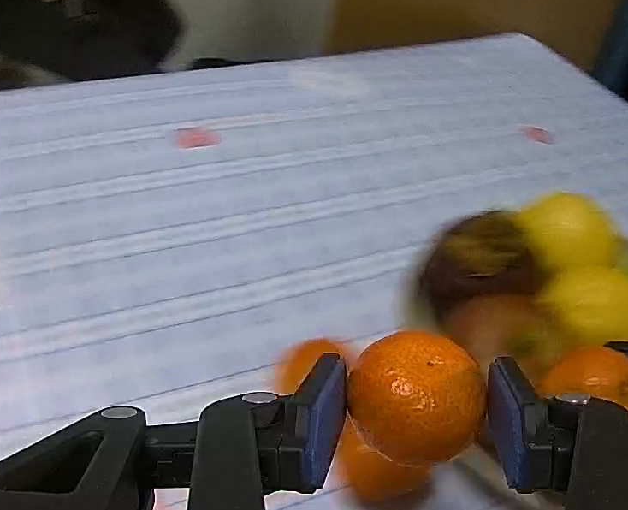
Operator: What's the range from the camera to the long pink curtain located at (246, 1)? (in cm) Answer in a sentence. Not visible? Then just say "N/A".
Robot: N/A
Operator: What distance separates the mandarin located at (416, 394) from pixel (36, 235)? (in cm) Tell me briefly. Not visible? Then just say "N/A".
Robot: approx 25.5cm
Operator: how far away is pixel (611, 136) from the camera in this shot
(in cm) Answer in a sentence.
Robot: I'd say 50.9cm.
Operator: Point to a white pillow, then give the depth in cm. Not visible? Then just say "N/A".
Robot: N/A
